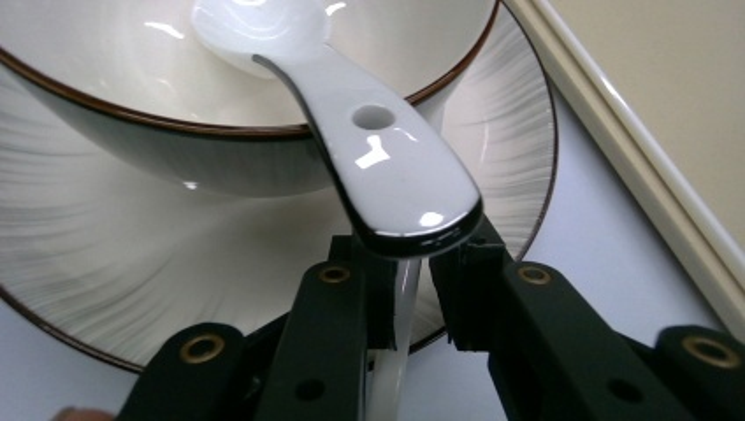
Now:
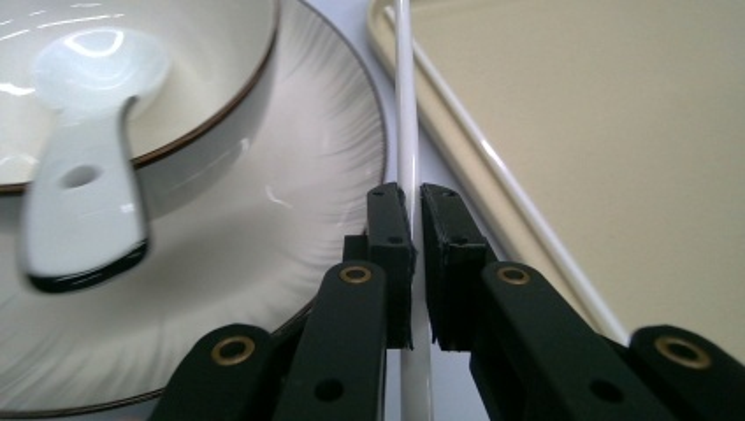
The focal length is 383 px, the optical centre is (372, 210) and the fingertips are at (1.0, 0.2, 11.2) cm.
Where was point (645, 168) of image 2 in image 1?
out of view
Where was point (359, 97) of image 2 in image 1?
[516, 57]
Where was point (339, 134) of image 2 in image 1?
[489, 99]
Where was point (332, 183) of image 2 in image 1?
[482, 154]
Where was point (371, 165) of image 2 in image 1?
[536, 135]
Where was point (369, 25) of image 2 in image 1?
out of view
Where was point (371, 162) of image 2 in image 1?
[535, 131]
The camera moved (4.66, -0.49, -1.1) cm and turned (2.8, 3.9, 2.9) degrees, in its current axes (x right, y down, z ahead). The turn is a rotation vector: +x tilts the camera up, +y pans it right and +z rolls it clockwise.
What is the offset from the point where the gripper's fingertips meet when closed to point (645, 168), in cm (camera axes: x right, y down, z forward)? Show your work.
Same point in image 1: out of view, so can't triangulate
Depth ≈ 21.3 cm
Right of the camera ≈ 15.4 cm
Down from the camera ≈ -2.4 cm
From the fingertips = (right, down, depth) − fingertips = (15.4, -2.4, 21.3) − (1.0, 0.2, 11.2) = (14.4, -2.6, 10.1) cm
Would closing now pinch that exact spot? no
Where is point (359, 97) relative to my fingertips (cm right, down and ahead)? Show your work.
Same point in image 1: (516, 57)
Lens distortion: small
With the camera's turn undone = (516, 57) rotated by (-2.8, -3.9, -2.9) degrees = (478, 75)
Shift in x = 478 − 359 = 119 px
Pixels from centre = 478 − 372 = 106 px
Depth = (focal length × move right − pixels from centre × move ahead) / shift = (383 × 4.66 − 106 × (-1.1)) / 119 = (1784.78 − (-116.6)) / 119 = 1901.38 / 119 = 16.0 cm
Right of the camera = (x − centre x) × depth / focal length = (359 − 372) × 16.0 / 383 = -0.5 cm
Down from the camera = (y − centre y) × depth / focal length = (97 − 210) × 16.0 / 383 = -4.7 cm
From the fingertips = (right, down, depth) − fingertips = (-0.5, -4.7, 16.0) − (1.0, 0.2, 11.2) = (-1.5, -4.9, 4.8) cm
Would closing now pinch that exact spot? no
